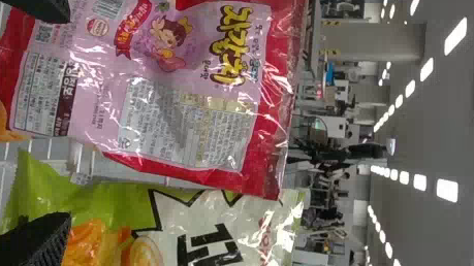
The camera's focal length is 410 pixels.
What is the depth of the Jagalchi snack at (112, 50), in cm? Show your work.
Physical size ≈ 21.5 cm
Edge pixels: (5, 30), (295, 86)
Size in pixels = √((295 − 5)² + (86 − 30)²) = 295 px
Depth = focal length × physical size ÷ size in pixels = 410 × 21.5 ÷ 295 = 29.9 cm
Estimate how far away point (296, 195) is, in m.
0.322
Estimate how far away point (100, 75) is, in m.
0.285
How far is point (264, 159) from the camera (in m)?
0.313
